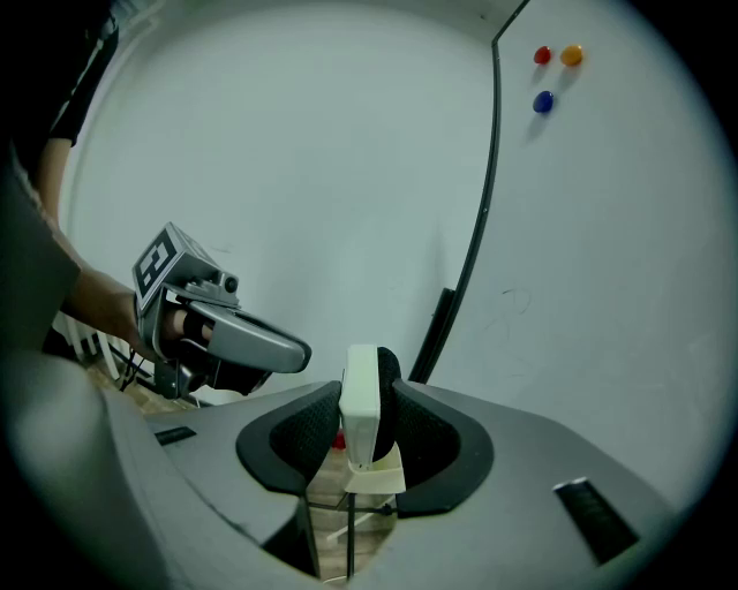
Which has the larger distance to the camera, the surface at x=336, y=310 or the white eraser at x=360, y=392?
the surface at x=336, y=310

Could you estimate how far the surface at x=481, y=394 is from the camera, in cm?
13.3 cm

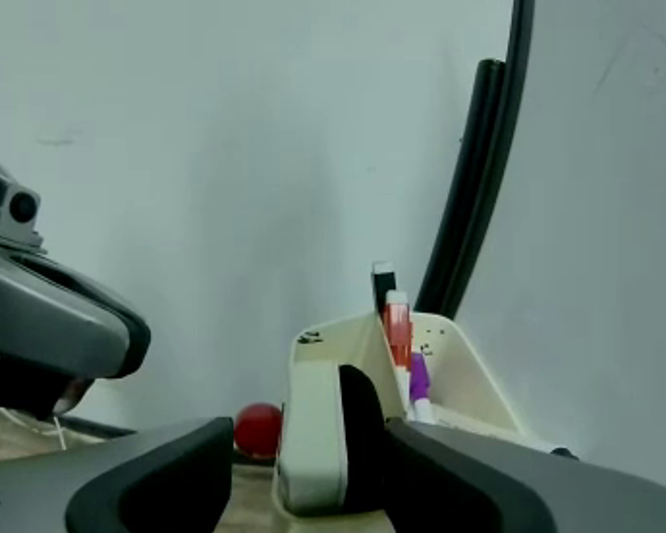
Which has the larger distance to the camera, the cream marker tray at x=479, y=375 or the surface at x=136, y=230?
the surface at x=136, y=230

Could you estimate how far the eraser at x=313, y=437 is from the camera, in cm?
8.3 cm

